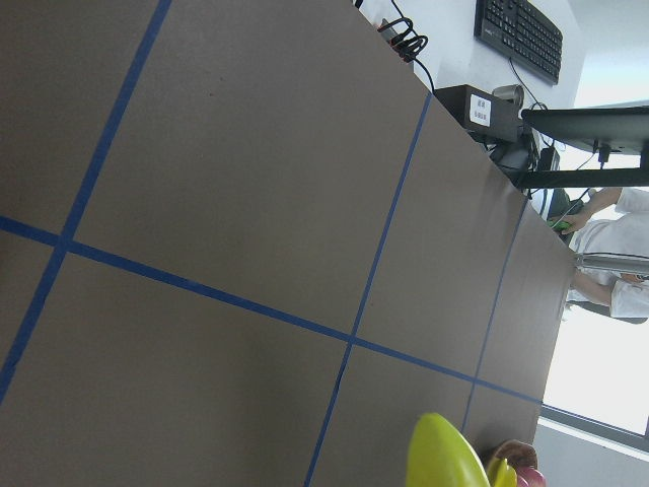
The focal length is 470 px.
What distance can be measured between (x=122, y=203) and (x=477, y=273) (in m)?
0.67

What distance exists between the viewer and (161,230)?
1.475ft

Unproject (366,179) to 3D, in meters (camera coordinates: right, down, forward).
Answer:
(0.058, -0.092, 0.647)

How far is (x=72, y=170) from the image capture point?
0.39m

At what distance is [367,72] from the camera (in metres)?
0.63

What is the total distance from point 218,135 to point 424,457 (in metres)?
0.38

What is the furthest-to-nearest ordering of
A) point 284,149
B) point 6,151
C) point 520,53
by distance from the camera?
point 520,53
point 284,149
point 6,151

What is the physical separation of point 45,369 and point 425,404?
0.61 metres

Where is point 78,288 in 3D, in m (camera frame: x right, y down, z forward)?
(-0.211, 0.037, 0.403)

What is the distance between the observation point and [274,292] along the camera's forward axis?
553 millimetres

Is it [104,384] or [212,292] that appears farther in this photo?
[212,292]

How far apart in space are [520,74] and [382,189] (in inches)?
28.60

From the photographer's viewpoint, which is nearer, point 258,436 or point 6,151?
point 6,151

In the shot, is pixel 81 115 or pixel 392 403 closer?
pixel 81 115

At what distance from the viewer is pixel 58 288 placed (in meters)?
0.39

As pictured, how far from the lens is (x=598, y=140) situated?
980 millimetres

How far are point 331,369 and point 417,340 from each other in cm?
20.0

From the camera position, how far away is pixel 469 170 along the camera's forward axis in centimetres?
83.4

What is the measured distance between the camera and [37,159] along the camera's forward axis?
37.2 cm

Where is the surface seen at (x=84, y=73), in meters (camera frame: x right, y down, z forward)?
(-0.199, -0.143, 0.390)

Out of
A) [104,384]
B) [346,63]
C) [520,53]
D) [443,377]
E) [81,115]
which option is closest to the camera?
[81,115]

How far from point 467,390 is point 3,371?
0.78 meters

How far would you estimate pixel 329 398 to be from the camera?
0.64 metres
